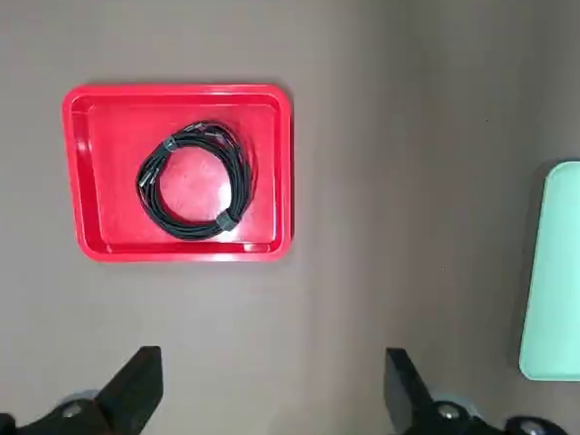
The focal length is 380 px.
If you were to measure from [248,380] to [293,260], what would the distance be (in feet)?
0.76

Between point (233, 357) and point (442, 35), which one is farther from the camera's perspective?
point (233, 357)

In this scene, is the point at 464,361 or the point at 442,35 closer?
the point at 442,35

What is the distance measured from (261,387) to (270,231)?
281 millimetres

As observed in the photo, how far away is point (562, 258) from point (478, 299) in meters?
0.15

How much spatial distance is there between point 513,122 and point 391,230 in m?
0.25

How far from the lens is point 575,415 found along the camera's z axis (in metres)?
0.67

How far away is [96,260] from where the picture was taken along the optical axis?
603 mm

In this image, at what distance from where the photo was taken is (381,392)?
66.5 centimetres

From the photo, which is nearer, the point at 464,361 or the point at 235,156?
the point at 235,156

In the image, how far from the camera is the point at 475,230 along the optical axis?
2.028ft

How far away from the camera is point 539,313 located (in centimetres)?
63.9

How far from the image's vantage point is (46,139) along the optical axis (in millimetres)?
600

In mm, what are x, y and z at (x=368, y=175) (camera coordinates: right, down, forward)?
(124, -67, 605)

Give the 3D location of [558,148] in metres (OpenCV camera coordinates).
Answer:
(0.426, -0.109, 0.597)

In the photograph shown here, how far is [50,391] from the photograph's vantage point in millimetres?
669

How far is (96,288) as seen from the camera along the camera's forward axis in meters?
0.64

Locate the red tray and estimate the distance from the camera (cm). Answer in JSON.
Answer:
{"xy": [99, 239], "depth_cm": 61.3}
